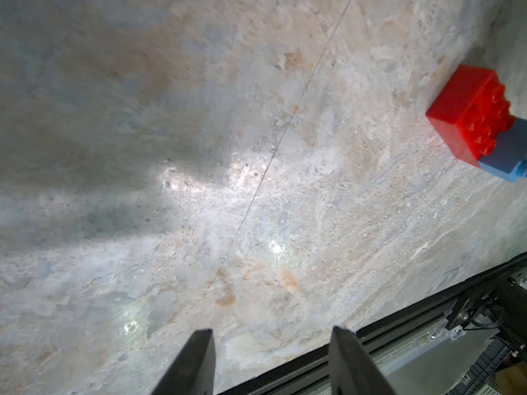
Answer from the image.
- gripper advance to level with the light-blue brick at (505, 154): 0.089 metres
- the light-blue brick at (505, 154) left-right relation to gripper: right
- Image-frame vertical shift to point the jaws at the light-blue brick at (505, 154): up
